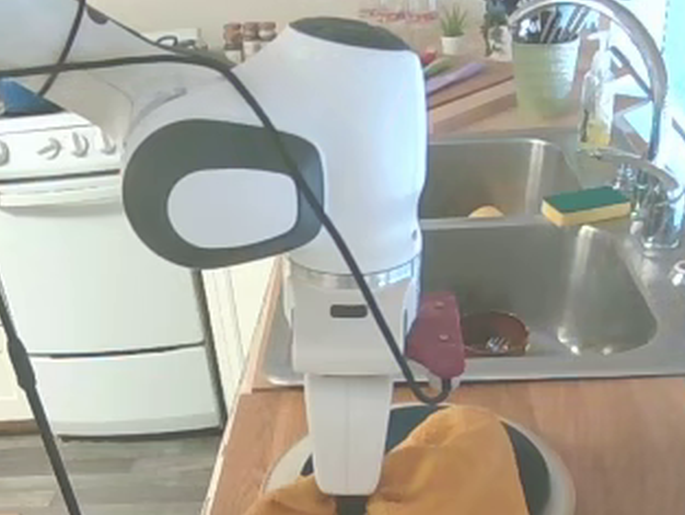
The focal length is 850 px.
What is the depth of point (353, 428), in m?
0.492
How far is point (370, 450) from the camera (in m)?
0.497
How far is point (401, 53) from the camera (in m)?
0.451
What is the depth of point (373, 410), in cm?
48.8
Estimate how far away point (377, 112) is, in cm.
45.1
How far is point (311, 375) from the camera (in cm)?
49.6
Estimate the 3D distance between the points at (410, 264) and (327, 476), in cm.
13.7
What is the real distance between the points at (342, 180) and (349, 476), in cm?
17.2
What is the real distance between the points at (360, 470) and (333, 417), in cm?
3.8
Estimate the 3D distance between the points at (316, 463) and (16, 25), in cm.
31.1
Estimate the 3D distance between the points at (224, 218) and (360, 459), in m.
0.161
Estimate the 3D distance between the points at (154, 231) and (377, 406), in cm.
15.9
